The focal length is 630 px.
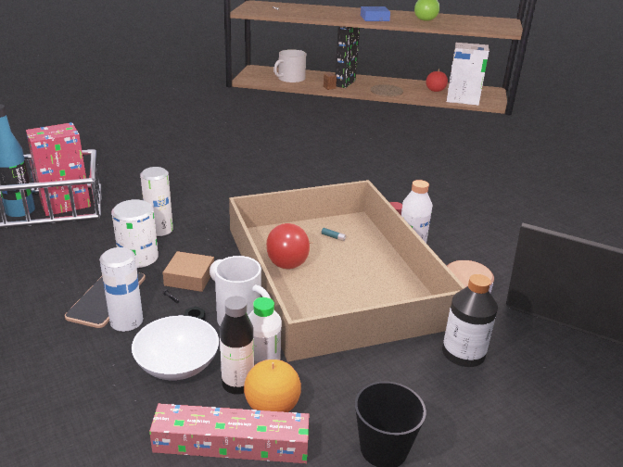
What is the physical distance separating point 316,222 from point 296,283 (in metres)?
0.220

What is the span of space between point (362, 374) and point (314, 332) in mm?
96

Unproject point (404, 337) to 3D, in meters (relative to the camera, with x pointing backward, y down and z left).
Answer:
(-1.023, 0.168, -0.149)

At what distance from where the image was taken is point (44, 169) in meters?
1.249

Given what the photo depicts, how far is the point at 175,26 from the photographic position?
2.665 meters

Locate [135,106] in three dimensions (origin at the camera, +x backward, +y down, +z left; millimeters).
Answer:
(-1857, -381, 524)

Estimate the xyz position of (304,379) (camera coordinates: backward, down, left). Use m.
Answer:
(-0.936, 0.217, 0.011)

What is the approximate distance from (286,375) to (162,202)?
0.510 meters

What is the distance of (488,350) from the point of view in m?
1.011

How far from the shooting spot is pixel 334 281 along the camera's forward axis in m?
1.145

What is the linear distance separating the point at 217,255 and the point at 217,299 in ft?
0.691

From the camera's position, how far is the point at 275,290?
0.994m

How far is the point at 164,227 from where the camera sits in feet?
4.065

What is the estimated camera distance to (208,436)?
0.789 metres

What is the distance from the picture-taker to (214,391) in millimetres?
906

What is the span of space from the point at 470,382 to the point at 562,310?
217mm

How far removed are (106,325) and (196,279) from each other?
6.69 inches

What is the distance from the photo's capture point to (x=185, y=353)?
3.164 feet
